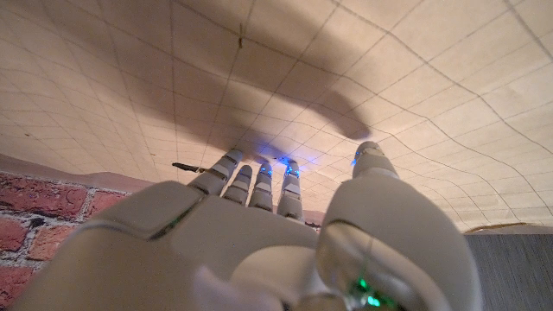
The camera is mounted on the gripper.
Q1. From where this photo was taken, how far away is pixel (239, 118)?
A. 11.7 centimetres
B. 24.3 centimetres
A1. A.

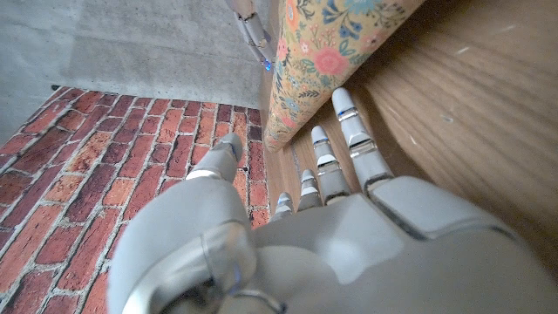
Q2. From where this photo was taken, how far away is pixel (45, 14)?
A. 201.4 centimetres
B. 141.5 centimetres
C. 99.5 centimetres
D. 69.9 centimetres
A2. D.

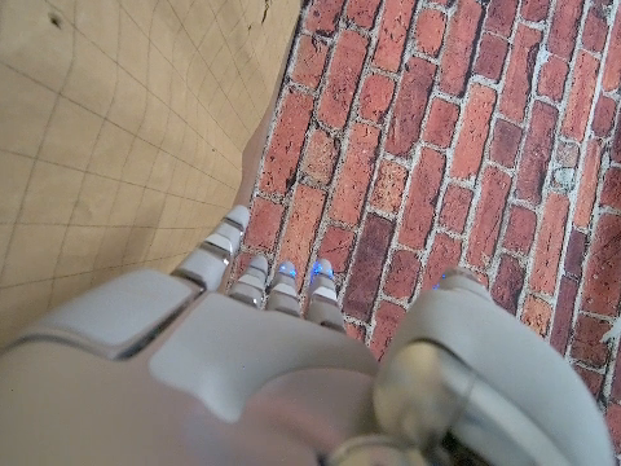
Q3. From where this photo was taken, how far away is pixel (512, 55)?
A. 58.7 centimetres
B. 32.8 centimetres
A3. A.

